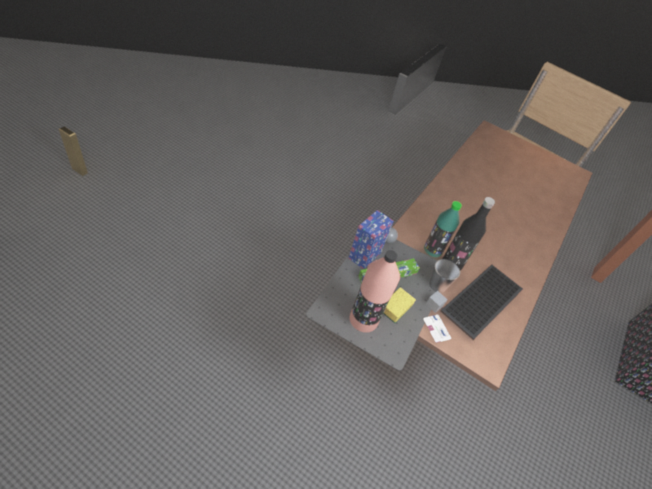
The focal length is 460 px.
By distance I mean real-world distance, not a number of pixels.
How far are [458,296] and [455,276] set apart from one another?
72 millimetres

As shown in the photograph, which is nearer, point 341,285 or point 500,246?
point 341,285

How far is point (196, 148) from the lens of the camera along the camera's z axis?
2.686 meters

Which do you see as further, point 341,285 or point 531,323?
point 531,323

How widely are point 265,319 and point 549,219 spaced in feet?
4.102

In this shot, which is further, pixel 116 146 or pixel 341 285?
pixel 116 146

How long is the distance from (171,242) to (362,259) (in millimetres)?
1143

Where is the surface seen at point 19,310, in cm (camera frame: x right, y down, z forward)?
(-125.1, 27.2, 187.6)

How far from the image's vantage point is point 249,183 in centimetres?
256.8

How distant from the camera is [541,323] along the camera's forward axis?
7.422 feet

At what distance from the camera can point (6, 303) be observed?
6.189ft

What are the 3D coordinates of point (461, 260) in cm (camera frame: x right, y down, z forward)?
(44.6, 5.2, 150.9)

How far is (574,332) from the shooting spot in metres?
2.259

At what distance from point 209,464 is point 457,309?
102.3 centimetres

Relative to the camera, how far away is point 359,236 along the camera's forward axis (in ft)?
4.674

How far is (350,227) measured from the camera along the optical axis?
247.3cm

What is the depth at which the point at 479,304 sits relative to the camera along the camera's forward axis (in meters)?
1.464
